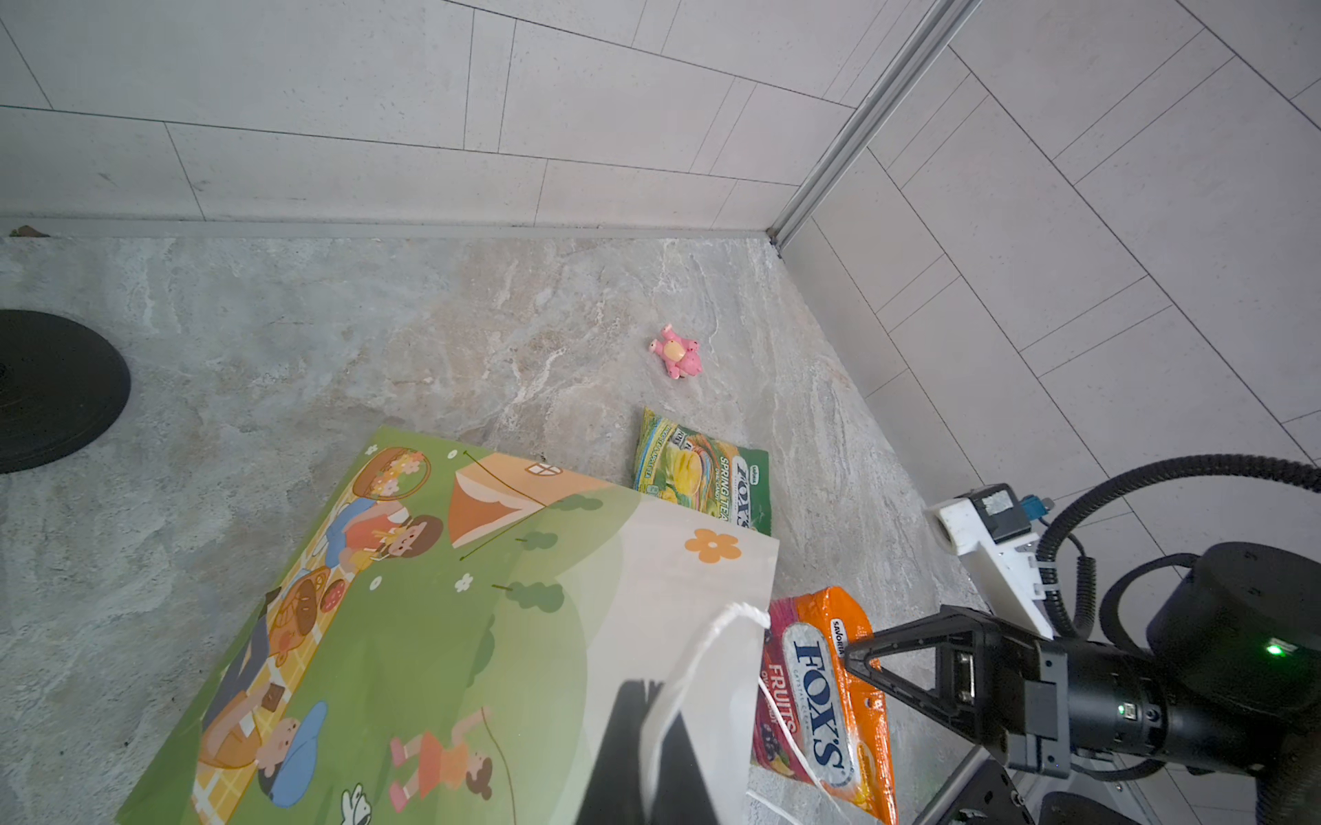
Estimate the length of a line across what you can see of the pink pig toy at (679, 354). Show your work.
Real size ≈ 6.0 cm
Edge pixels: (662, 340), (700, 373)
Apparent size = √((700 - 662)² + (373 - 340)²) = 50 px
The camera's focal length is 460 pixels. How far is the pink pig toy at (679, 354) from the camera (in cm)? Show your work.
Distance = focal length × real size / apparent size = 460 × 6.0 / 50 = 55.2 cm
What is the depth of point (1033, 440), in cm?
59.3
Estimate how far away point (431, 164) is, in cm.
47.8
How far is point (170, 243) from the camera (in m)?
0.39
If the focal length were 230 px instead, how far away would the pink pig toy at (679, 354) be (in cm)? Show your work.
Distance = focal length × real size / apparent size = 230 × 6.0 / 50 = 27.6 cm
